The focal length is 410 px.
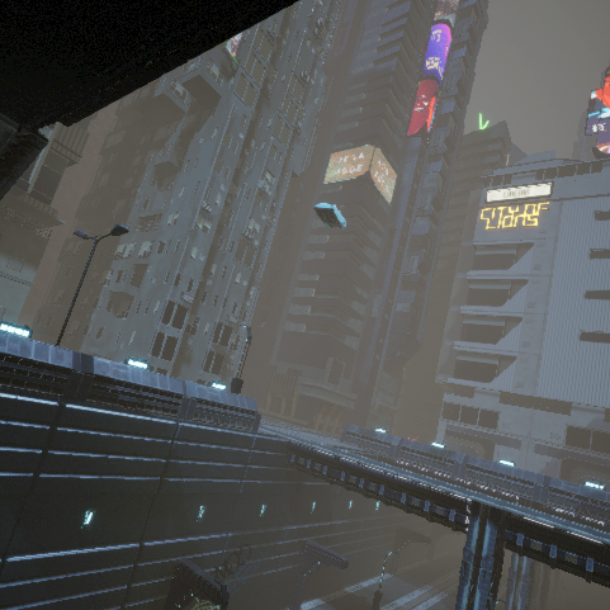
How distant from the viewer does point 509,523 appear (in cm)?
1905

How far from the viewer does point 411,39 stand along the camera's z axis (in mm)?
74631

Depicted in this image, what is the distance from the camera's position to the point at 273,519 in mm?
27093

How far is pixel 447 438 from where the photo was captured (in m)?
59.9

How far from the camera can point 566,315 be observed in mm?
57330

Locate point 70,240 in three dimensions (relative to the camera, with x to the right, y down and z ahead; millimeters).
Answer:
(-28350, -7661, 48842)

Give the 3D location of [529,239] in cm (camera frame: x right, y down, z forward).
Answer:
(3441, -990, 6400)

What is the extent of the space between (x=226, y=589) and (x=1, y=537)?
9.51 metres

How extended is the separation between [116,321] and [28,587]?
97.9 ft

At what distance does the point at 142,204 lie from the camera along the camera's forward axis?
148 feet

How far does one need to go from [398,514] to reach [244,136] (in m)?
43.9

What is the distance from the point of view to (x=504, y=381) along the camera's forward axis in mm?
58569

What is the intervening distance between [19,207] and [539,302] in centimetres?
6352

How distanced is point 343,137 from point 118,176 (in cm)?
3837

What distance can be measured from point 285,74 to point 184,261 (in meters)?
26.4

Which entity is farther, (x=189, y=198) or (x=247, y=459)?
(x=189, y=198)

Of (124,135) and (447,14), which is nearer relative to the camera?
(124,135)

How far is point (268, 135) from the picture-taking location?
45.8 m

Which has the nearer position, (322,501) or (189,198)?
(322,501)

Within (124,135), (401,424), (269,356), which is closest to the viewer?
(124,135)

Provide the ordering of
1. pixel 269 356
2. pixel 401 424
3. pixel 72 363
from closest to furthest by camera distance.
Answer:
1. pixel 72 363
2. pixel 269 356
3. pixel 401 424

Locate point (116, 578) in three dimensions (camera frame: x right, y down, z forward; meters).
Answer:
(-8.86, 12.86, 18.02)

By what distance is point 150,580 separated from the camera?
19.6 metres
